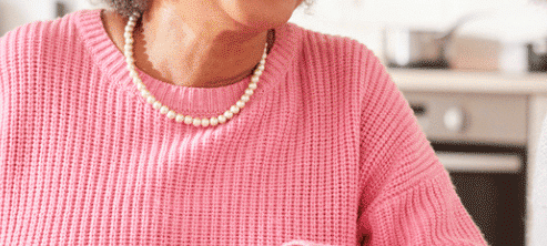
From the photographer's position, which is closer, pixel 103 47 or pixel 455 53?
pixel 103 47

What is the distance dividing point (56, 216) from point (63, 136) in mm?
95

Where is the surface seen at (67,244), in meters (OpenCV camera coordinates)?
(-0.22, 0.13, 1.23)

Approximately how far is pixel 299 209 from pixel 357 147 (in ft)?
0.35

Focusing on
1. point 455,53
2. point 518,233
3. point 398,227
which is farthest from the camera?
point 455,53

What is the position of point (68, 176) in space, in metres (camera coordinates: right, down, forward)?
(-0.23, 0.06, 1.26)

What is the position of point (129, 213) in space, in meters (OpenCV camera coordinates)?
(-0.16, 0.10, 1.23)

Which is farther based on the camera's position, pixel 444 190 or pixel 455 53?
pixel 455 53

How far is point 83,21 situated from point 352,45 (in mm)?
335

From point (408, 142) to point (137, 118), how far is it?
0.32m

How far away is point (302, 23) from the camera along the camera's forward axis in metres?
3.44

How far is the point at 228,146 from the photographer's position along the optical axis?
50.0 inches

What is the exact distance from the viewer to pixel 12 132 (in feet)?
4.20

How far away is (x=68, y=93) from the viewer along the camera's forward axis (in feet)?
4.29

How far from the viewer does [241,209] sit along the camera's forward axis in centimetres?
125

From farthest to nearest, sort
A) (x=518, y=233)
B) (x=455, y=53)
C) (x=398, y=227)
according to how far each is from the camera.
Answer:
(x=455, y=53) → (x=518, y=233) → (x=398, y=227)

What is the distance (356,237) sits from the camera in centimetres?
129

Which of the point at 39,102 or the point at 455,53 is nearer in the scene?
the point at 39,102

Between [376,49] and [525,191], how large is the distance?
79 centimetres

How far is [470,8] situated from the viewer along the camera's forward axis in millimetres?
3450

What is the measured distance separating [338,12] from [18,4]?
1.22m

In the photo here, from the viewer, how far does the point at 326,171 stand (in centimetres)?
128

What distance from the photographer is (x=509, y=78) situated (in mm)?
2829
